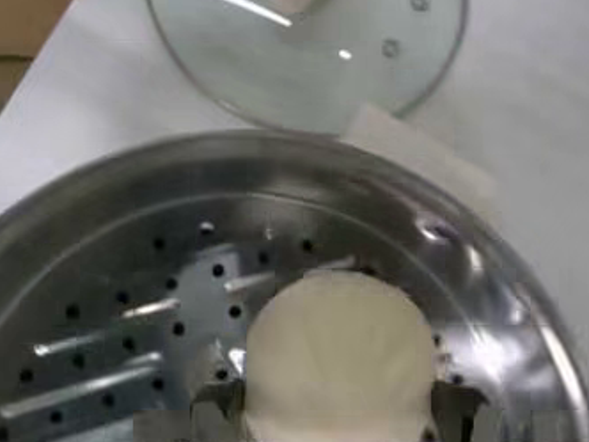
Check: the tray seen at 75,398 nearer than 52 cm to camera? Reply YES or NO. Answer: YES
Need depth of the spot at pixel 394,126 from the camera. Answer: 29.3 cm
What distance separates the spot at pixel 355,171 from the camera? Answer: 26.9 cm
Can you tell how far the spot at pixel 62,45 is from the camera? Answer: 48.5 cm
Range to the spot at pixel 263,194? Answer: 30.3 cm
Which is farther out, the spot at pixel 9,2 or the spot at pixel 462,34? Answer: the spot at pixel 9,2
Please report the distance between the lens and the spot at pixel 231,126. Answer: 48.7 cm
